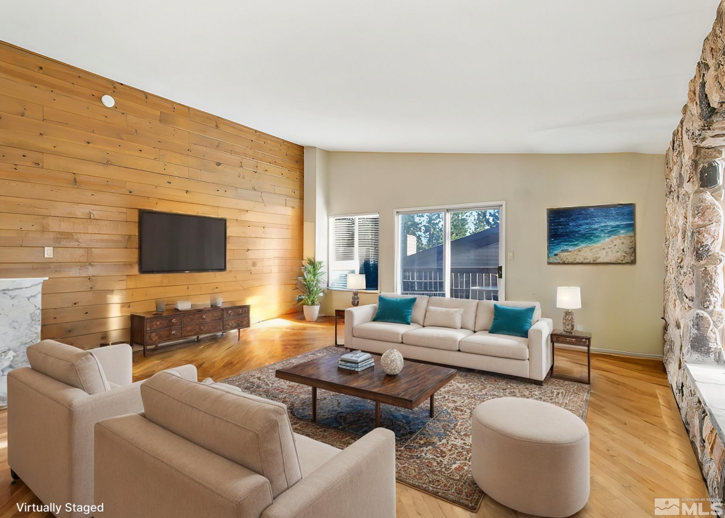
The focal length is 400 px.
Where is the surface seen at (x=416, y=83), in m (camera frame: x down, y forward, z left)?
(-1.59, 3.63, -0.49)

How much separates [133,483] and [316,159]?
6.72 meters

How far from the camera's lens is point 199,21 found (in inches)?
124

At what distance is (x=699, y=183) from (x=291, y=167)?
597cm

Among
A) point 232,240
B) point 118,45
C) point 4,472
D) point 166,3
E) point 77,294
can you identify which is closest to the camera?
point 4,472

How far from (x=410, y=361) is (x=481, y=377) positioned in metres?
0.80

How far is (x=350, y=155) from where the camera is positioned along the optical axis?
7.55m

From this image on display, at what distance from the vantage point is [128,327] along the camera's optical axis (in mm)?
5039

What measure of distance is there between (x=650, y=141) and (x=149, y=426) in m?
5.24

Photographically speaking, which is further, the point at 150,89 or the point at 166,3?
the point at 150,89

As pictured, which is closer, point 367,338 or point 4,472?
point 4,472

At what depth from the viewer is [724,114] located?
7.82 feet

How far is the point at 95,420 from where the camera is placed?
180 centimetres

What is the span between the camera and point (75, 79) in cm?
446

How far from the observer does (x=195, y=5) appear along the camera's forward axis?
2928 millimetres

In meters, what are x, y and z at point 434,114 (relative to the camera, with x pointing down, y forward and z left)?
(-1.59, 4.39, -0.80)

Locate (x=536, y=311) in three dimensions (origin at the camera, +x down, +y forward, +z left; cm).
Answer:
(57, 432, -188)

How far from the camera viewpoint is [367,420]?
307cm

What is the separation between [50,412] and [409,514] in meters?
1.77

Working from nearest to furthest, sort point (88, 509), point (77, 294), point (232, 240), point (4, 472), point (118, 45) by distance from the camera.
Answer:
point (88, 509) < point (4, 472) < point (118, 45) < point (77, 294) < point (232, 240)

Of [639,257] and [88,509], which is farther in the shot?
[639,257]

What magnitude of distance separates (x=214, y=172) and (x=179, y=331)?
240cm

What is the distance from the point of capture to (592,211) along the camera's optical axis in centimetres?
519
